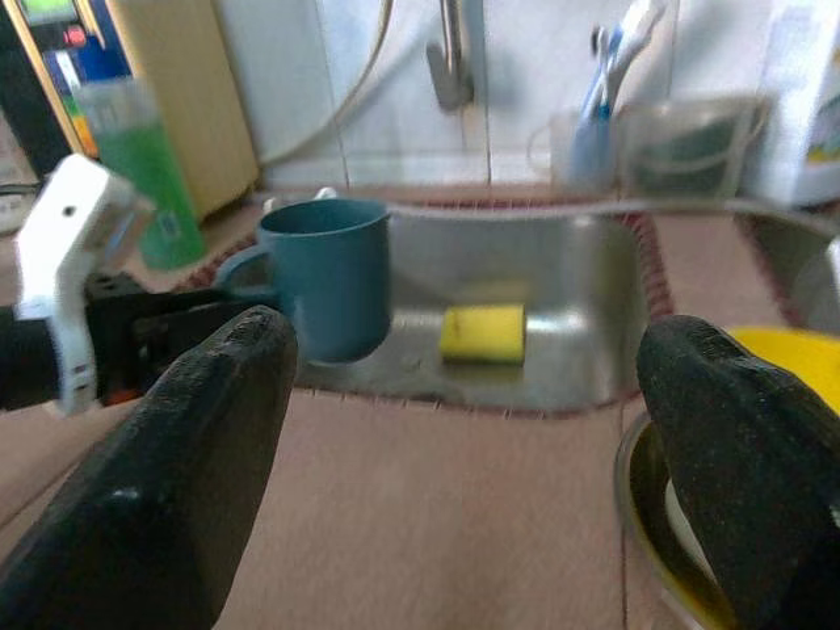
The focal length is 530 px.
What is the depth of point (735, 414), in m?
0.070
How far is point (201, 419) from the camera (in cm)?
6.4
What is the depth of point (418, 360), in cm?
62.5
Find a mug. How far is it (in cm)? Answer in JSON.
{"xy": [319, 252], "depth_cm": 31.2}
